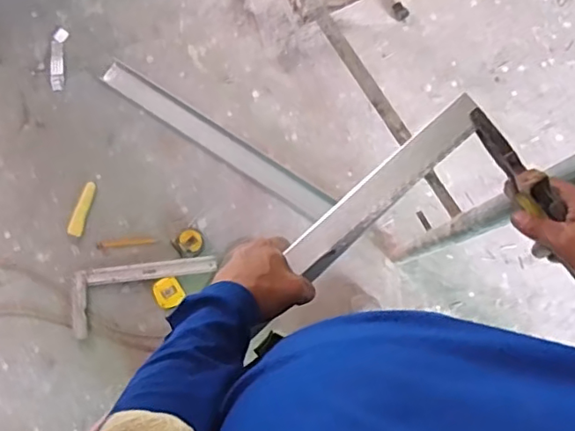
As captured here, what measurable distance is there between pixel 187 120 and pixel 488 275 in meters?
0.81

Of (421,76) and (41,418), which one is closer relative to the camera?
(41,418)

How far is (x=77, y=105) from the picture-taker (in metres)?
1.36

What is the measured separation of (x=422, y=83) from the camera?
1.41m

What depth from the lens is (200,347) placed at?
17.68 inches

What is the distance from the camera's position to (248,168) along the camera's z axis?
1352 mm

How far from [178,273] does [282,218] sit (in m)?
0.27

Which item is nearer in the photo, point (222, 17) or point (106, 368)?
point (106, 368)

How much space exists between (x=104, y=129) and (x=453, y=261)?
2.907 feet

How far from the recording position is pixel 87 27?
1.41 m

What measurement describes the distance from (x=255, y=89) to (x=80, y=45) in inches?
18.07

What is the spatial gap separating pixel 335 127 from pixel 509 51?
1.540 ft

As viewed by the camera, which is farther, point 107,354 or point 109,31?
point 109,31

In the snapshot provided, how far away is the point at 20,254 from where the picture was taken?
4.220 ft

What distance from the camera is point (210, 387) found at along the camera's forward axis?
1.380ft

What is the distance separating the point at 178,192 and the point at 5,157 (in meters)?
0.43

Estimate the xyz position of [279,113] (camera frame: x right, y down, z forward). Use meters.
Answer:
(-0.020, -0.249, 1.387)

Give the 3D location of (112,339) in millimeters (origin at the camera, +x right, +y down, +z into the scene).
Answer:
(-397, 283, 1263)

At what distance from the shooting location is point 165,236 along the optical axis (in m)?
1.33

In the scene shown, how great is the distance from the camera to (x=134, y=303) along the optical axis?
1279 mm

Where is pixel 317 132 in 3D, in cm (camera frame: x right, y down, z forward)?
(7.2, -20.3, 139.0)
